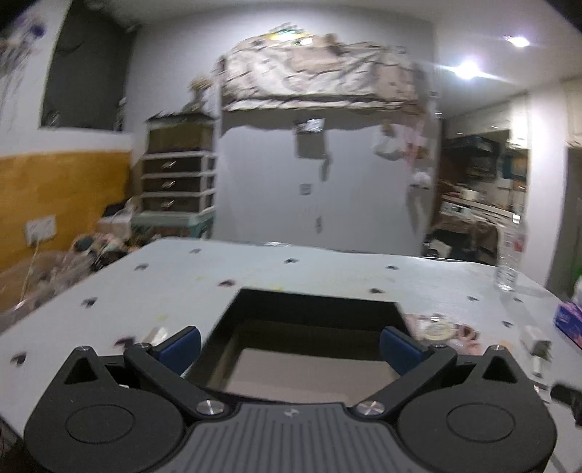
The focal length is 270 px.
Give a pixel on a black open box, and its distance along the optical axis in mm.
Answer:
(317, 313), 335 mm

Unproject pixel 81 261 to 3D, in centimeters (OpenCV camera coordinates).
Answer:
(-54.9, -1.0, 55.9)

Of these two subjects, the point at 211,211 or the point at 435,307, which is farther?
the point at 211,211

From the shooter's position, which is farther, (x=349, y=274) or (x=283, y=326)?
(x=349, y=274)

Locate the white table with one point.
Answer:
[255, 269]

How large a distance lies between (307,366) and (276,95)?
1234mm

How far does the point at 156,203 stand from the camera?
3.719ft

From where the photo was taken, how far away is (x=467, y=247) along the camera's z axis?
3.892 ft

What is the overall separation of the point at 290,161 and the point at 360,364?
114.5 cm

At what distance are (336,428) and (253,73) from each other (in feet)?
4.701

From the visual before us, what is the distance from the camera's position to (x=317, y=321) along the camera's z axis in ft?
1.111

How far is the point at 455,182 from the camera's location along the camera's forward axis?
2999mm

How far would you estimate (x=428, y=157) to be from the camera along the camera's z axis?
3.801 ft

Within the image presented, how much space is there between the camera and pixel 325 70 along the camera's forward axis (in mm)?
1054

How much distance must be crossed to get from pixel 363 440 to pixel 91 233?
1410 mm

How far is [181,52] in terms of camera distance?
1067 mm

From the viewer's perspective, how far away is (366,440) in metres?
0.047

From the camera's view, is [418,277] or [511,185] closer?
[418,277]

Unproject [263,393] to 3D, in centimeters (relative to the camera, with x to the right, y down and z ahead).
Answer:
(-2.6, 12.8, 24.8)
